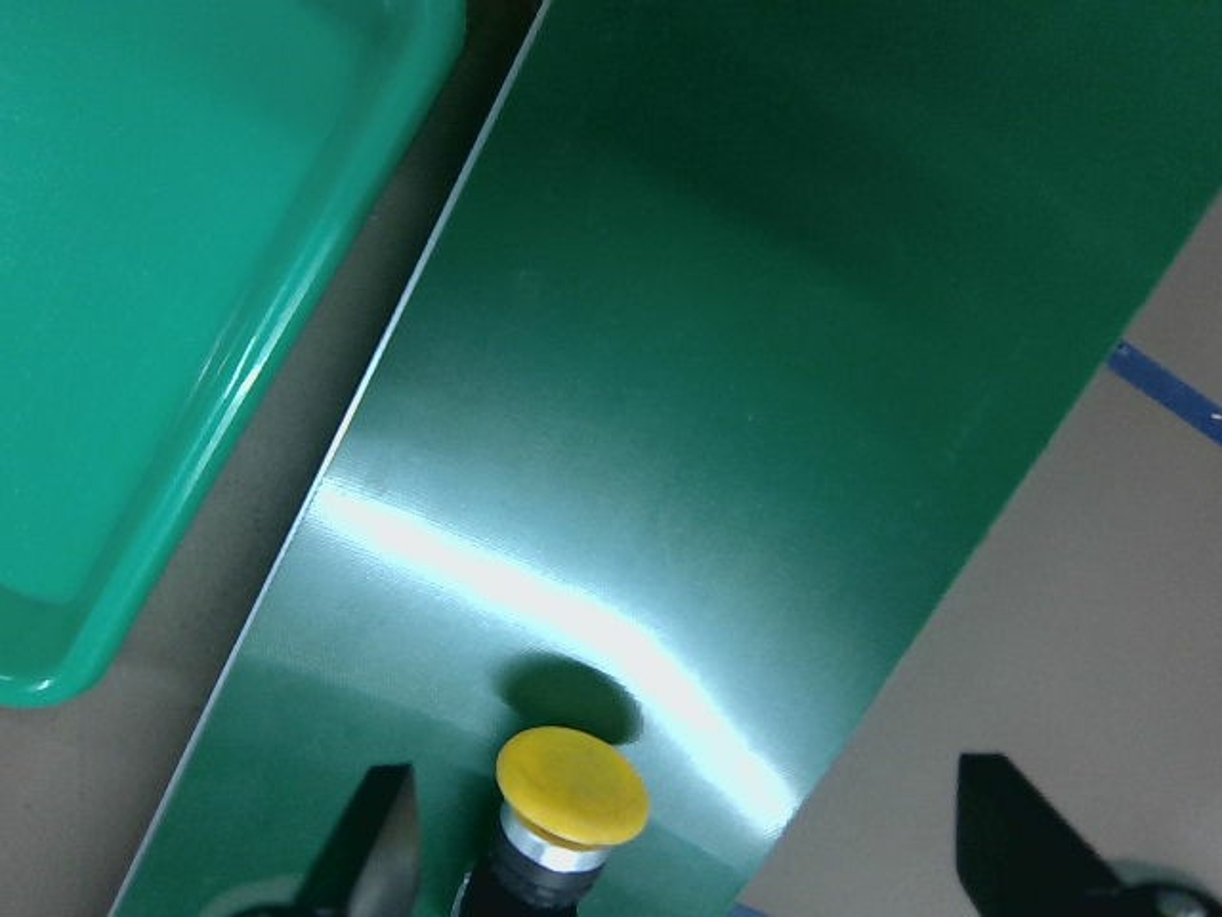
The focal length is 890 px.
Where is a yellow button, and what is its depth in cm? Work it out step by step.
Pixel: (562, 778)
Edge pixels: (498, 757), (645, 815)
Size in the image = sqrt((645 - 498)^2 + (815 - 757)^2) = 158 px
Real size ≈ 3.7 cm
Distance = focal length * real size / size in the image = 890 * 3.7 / 158 = 20.8 cm
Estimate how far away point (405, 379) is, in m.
0.197
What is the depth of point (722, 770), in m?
0.234
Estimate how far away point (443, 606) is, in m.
0.214
